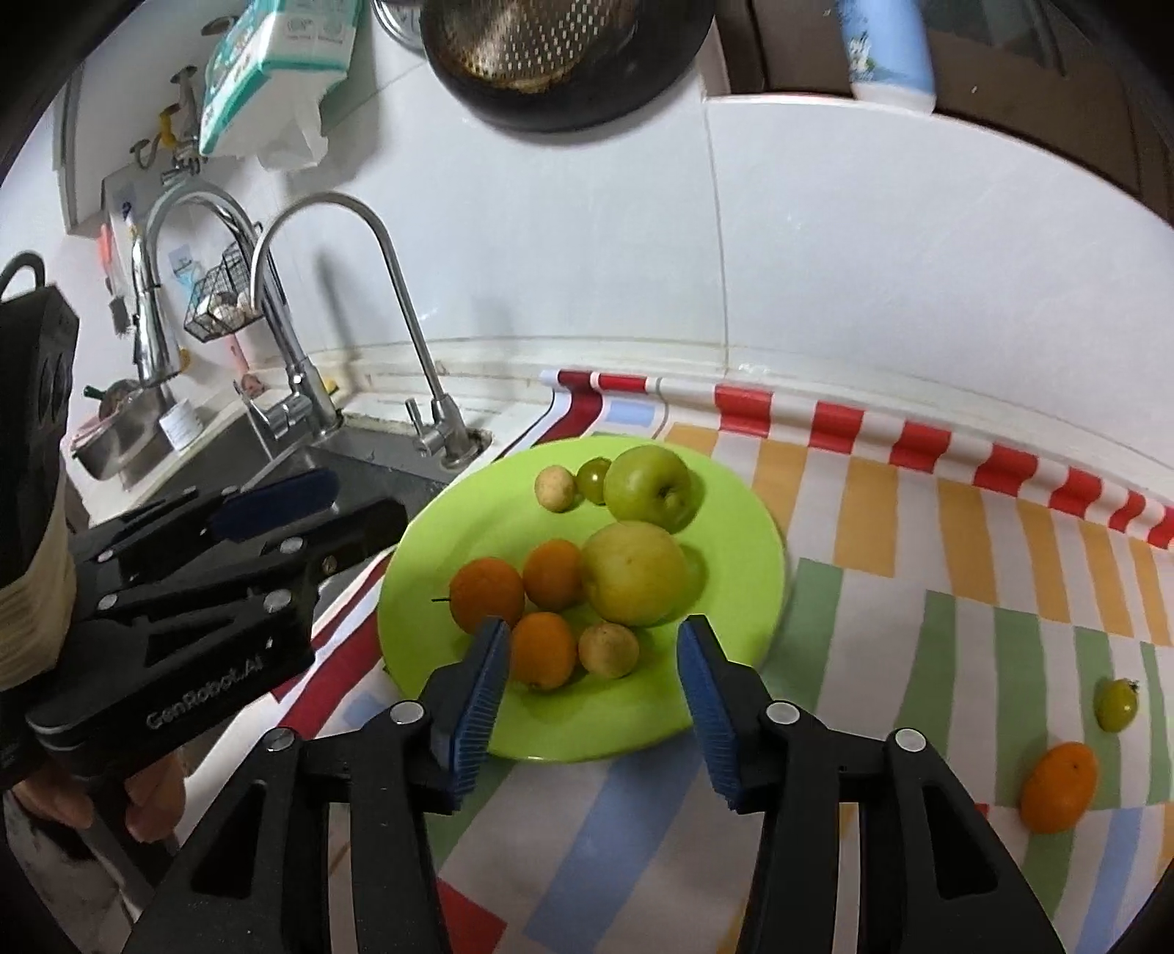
> Towing the green tomato at (x=588, y=478) and the small yellow fruit at (x=609, y=647) away from the lens together, is the small yellow fruit at (x=609, y=647) the trailing one?
yes
> If someone wrongly assumed the green tomato at (x=588, y=478) and the small yellow fruit at (x=609, y=647) were equally far from the camera, would they overestimate or underestimate how big the small yellow fruit at (x=609, y=647) is compared with the green tomato at (x=588, y=478)?
overestimate
